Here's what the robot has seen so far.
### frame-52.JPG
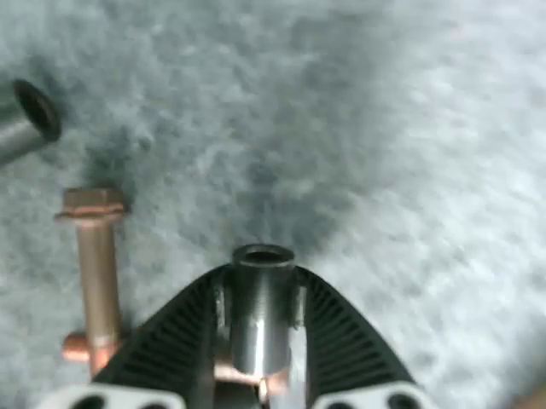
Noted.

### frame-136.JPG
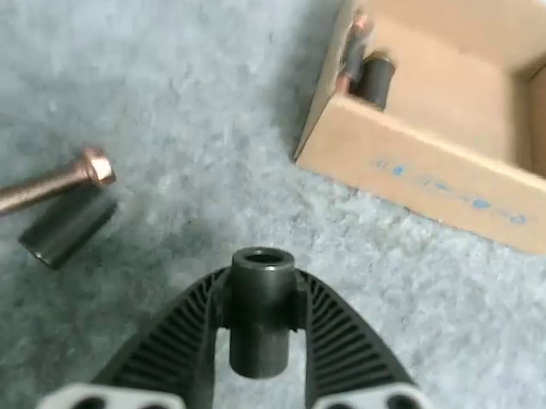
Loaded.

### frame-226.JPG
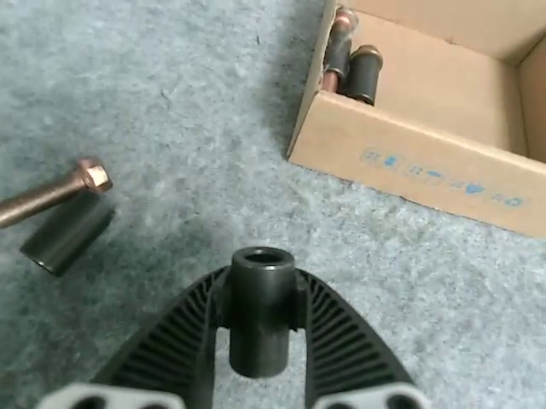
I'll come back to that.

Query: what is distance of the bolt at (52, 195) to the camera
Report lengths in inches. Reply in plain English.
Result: The z-distance from the camera to the bolt at (52, 195) is 6 in.
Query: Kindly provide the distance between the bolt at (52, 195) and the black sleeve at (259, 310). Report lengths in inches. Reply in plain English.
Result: The segment joining the bolt at (52, 195) and the black sleeve at (259, 310) has a length of 4 in.
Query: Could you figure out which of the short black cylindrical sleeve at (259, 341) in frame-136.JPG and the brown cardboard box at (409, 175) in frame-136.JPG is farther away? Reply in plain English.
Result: Between the short black cylindrical sleeve at (259, 341) in frame-136.JPG and the brown cardboard box at (409, 175) in frame-136.JPG, the one lying at greater depth is the brown cardboard box.
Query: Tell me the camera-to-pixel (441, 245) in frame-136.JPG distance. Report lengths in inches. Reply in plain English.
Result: Pixel (441, 245) in frame-136.JPG lies at roughly 8 in from the camera.
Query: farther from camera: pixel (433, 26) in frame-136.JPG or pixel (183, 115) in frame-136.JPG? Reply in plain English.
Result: Out of pixel (433, 26) in frame-136.JPG and pixel (183, 115) in frame-136.JPG, the one further from the camera is pixel (433, 26) in frame-136.JPG.
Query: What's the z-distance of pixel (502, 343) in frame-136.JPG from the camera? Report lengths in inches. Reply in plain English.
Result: Relative to the camera, pixel (502, 343) in frame-136.JPG sits at a depth of 8 in.
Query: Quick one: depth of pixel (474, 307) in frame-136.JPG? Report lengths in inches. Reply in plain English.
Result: Pixel (474, 307) in frame-136.JPG lies at roughly 8 in from the camera.
